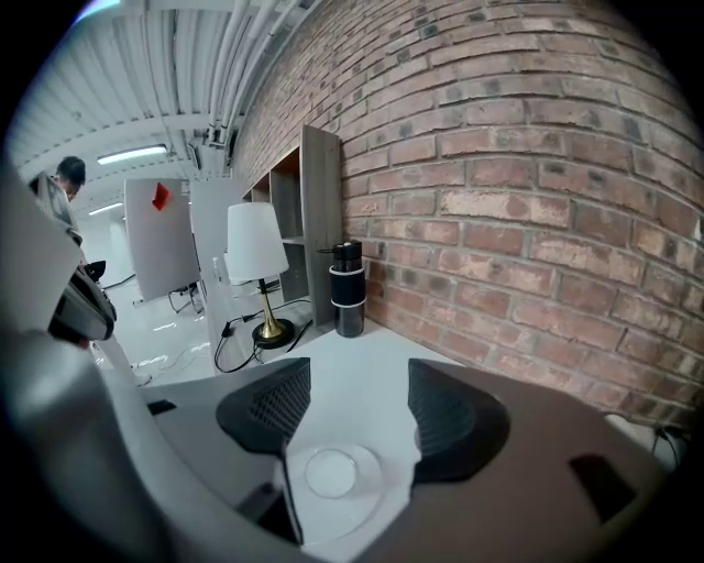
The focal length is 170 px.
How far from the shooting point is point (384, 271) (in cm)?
44.6

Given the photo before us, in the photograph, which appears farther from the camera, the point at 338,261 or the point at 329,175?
the point at 329,175

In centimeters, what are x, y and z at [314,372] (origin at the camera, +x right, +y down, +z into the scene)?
(-9.1, 20.6, 33.5)

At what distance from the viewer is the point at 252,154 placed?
1.214m

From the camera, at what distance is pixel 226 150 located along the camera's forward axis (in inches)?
83.20

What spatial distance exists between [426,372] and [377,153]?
46.7 centimetres

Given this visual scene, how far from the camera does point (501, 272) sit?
0.797 feet

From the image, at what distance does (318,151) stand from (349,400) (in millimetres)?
609

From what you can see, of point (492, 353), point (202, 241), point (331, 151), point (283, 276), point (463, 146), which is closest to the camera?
point (463, 146)

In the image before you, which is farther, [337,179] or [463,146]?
[337,179]

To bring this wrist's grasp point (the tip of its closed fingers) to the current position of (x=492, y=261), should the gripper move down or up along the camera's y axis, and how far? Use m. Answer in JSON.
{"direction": "up", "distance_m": 0.086}

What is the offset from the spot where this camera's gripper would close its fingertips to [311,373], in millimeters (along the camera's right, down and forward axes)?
(-88, 154, 226)

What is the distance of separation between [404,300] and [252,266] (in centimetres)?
37.7

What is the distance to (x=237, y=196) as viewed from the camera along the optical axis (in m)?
1.158

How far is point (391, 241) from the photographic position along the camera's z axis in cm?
40.7

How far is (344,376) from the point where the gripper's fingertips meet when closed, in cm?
26.8

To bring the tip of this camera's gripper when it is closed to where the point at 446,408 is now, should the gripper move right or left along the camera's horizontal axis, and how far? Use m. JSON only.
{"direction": "right", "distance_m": 0.049}

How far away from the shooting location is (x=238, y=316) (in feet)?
1.891

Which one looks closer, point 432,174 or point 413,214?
point 432,174

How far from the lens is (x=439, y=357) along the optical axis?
0.358 m

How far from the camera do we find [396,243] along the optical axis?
397 mm

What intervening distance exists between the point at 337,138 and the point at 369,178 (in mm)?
191

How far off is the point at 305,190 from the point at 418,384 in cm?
46.9

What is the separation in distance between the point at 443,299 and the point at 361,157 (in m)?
0.427

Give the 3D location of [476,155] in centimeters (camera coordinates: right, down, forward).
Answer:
(21.8, -22.3, 21.7)

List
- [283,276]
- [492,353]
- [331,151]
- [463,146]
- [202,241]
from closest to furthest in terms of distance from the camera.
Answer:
[463,146] < [492,353] < [331,151] < [283,276] < [202,241]

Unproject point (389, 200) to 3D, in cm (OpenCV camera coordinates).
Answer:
(8.5, -19.2, 37.9)
